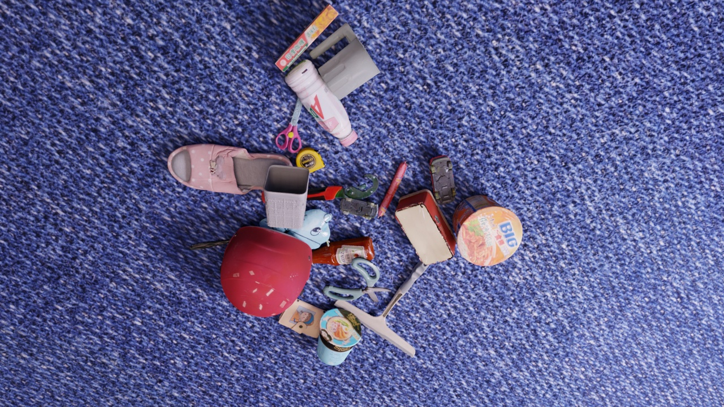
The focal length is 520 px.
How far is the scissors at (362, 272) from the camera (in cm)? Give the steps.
Opposite edges: (322, 290), (390, 290)
True size across the line of sight ≈ 16.4 cm
Size in the image = 390 - 322 = 68 px
Depth = focal length × true size / size in the image = 520 × 16.4 / 68 = 125.4 cm
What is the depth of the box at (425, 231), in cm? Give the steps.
Opposite edges: (407, 194), (443, 261)
True size across the line of sight ≈ 17.7 cm
Size in the image = √((443 - 407)² + (261 - 194)²) = 76 px
Depth = focal length × true size / size in the image = 520 × 17.7 / 76 = 121.1 cm
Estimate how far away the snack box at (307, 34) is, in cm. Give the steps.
Opposite edges: (334, 8), (278, 68)
True size across the line of sight ≈ 16.4 cm
Size in the image = √((334 - 278)² + (68 - 8)²) = 82 px
Depth = focal length × true size / size in the image = 520 × 16.4 / 82 = 104.0 cm
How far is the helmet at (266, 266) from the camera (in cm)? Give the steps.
Opposite edges: (220, 270), (310, 270)
True size across the line of sight ≈ 20.8 cm
Size in the image = 310 - 220 = 90 px
Depth = focal length × true size / size in the image = 520 × 20.8 / 90 = 120.2 cm
